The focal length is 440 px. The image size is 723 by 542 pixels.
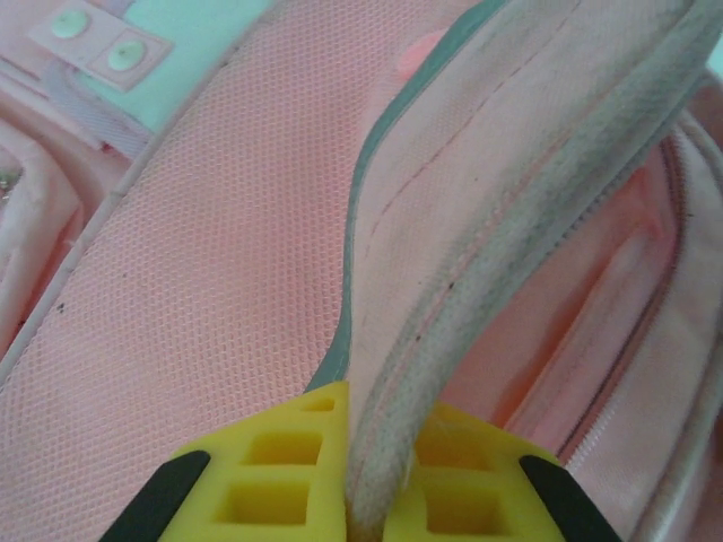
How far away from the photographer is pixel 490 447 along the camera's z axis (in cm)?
6.6

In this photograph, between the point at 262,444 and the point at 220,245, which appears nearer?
the point at 262,444

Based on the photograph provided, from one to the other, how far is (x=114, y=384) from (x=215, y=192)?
0.224 feet

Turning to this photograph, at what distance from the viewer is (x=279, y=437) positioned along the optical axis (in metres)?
0.071

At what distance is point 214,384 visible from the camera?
0.438 feet

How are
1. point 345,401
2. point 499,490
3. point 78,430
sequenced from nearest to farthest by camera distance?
point 499,490, point 345,401, point 78,430

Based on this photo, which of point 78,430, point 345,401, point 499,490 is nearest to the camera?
point 499,490

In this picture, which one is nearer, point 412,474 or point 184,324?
point 412,474

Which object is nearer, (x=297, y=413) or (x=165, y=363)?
(x=297, y=413)

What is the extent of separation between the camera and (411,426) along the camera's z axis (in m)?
0.057

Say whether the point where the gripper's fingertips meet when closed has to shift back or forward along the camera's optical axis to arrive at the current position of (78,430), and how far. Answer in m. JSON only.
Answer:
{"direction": "forward", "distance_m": 0.038}

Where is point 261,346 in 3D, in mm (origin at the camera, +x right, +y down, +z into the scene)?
(-30, 23, 135)

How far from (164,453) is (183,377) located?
0.022 metres

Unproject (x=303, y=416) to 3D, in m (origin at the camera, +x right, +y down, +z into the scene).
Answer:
(-0.010, 0.025, 0.075)

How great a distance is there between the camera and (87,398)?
0.136m

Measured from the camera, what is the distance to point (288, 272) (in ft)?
0.459

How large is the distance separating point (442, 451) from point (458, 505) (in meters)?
0.012

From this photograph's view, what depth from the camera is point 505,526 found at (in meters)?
0.052

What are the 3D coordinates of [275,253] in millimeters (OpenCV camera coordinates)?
(-27, -5, 141)

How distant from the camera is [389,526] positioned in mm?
50

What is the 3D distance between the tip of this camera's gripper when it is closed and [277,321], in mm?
51

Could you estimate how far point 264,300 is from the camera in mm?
138

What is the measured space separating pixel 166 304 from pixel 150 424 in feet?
0.119

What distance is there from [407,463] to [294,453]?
23mm

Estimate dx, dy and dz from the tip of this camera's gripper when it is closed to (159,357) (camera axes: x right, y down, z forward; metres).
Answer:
(-0.064, -0.002, 0.042)

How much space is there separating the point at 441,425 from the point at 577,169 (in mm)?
44
